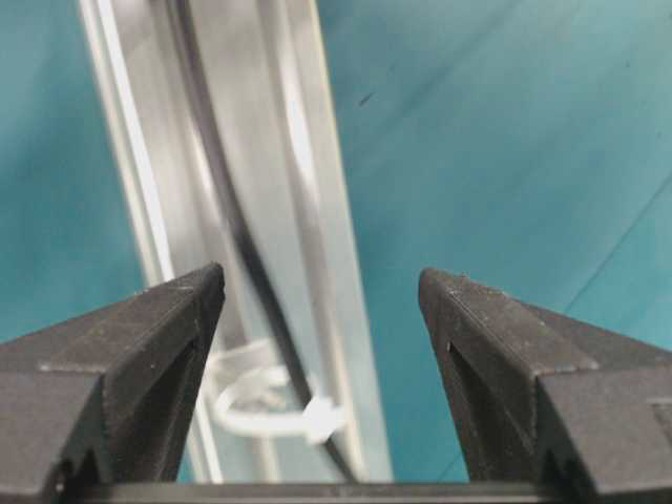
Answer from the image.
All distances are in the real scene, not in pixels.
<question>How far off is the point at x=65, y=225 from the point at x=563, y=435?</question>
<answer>16.3 cm</answer>
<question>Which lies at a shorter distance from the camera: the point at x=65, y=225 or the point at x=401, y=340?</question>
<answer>the point at x=65, y=225</answer>
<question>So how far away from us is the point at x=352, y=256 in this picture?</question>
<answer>23.8 cm</answer>
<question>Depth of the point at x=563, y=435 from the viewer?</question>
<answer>7.5 cm</answer>
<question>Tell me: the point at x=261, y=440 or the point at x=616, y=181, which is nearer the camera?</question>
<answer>the point at x=261, y=440</answer>
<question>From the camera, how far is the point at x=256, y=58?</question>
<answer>21.4 cm</answer>
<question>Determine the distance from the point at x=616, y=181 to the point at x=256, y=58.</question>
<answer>18.5 cm</answer>
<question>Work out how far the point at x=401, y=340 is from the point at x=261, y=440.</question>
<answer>7.4 cm</answer>
